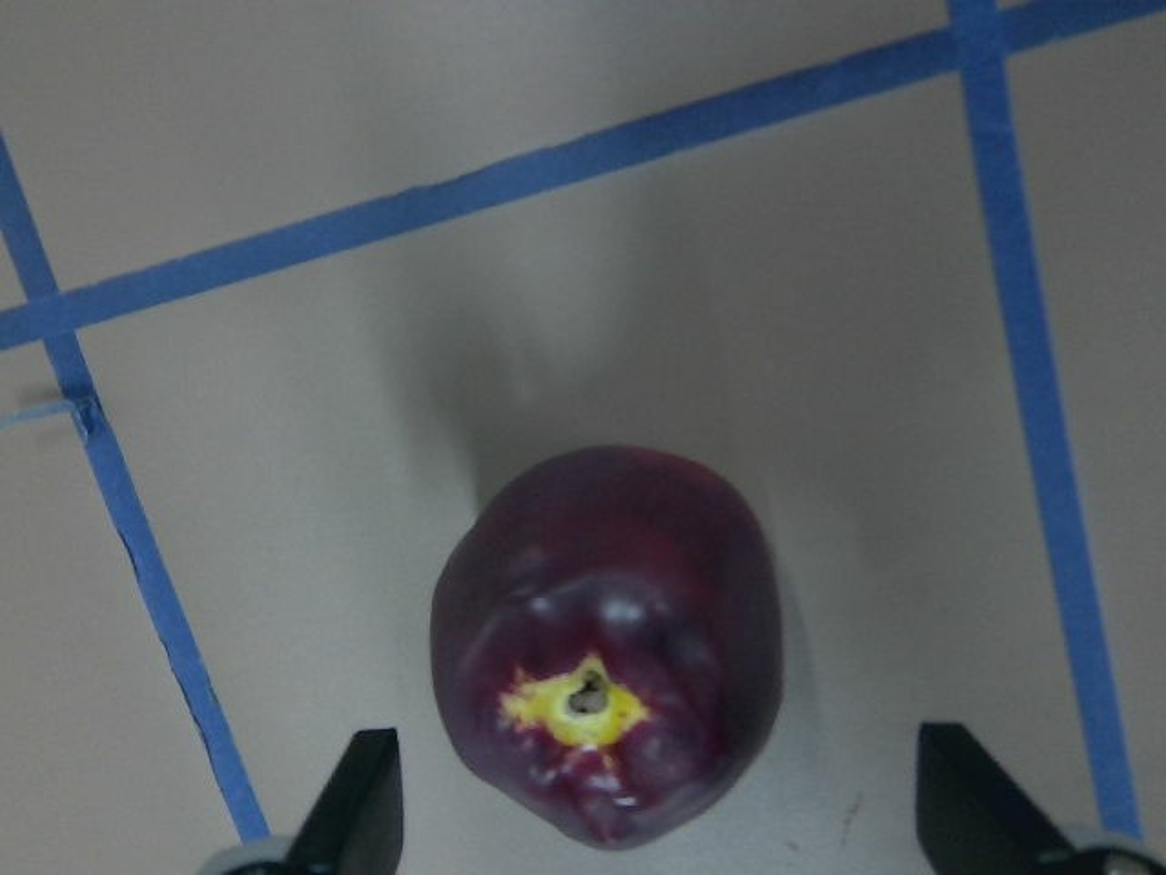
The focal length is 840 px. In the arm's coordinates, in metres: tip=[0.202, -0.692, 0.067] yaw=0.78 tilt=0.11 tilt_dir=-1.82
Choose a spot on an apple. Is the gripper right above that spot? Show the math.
Apple: pixel (613, 649)
Spot straight below the gripper: (653, 741)
Offset right in the picture ≈ -0.007 m
Offset up in the picture ≈ 0.018 m
Picture right, in the arm's axes = (cos(yaw), sin(yaw)) = (cos(0.78), sin(0.78)) = (0.711, 0.703)
Picture up, in the arm's axes = (-sin(yaw), cos(yaw)) = (-0.703, 0.711)
Move = offset right × picture right + offset up × picture up = -0.007 × (0.711, 0.703) + 0.018 × (-0.703, 0.711) = (-0.018, 0.008) m
Target = tip + move = (0.202, -0.692) + (-0.018, 0.008) = (0.184, -0.684) m
Length of the move = √((-0.018)² + 0.008²) = 0.01970 m
Lined up (within 0.02 m)? 0.01970 < 0.02, so yes
